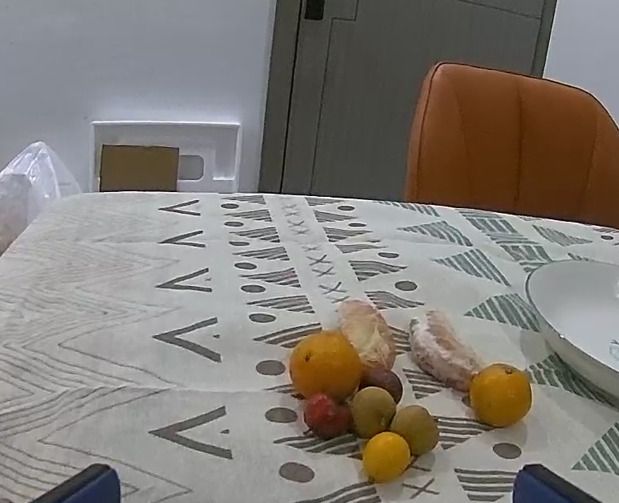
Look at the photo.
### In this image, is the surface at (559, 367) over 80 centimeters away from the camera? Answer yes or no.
no

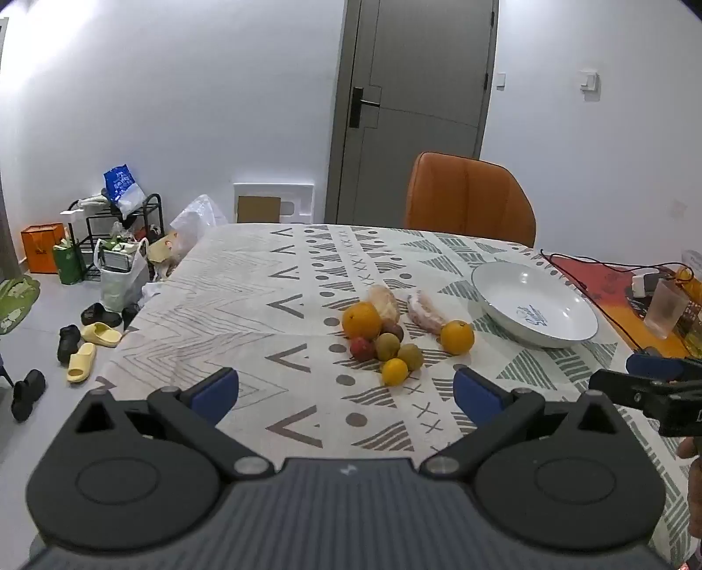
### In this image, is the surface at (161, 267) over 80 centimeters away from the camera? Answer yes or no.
yes

